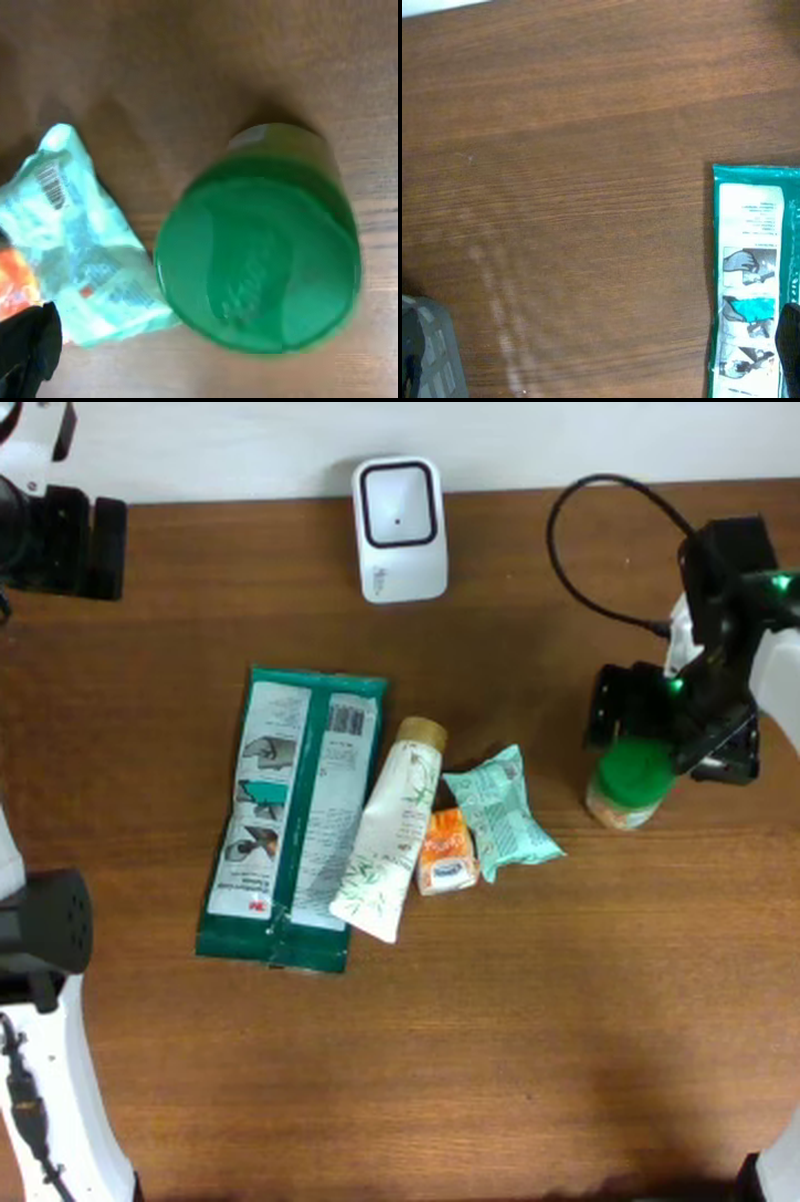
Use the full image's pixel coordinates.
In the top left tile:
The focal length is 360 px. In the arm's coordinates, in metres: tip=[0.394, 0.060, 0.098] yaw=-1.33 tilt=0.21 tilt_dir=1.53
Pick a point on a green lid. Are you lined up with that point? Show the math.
Green lid: at (257, 271)
Where the gripper would land: (235, 295)
Error right in the image: about 0.006 m
Error up in the image: about 0.009 m
Image right, in the arm's axes = (cos(yaw), sin(yaw)) = (cos(-1.33), sin(-1.33)) = (0.238, -0.971)
Image up, in the arm's axes = (-sin(yaw), cos(yaw)) = (0.971, 0.238)
Move = error right * image right + error up * image up = 0.006 * (0.238, -0.971) + 0.009 * (0.971, 0.238) = (0.010, -0.004) m
Target = tip + move = (0.394, 0.060) + (0.010, -0.004) = (0.404, 0.056) m
Length of the move = sqrt(0.010^2 + (-0.004)^2) = 0.011 m
Lined up (within 0.02 m)? 0.011 < 0.02, so yes
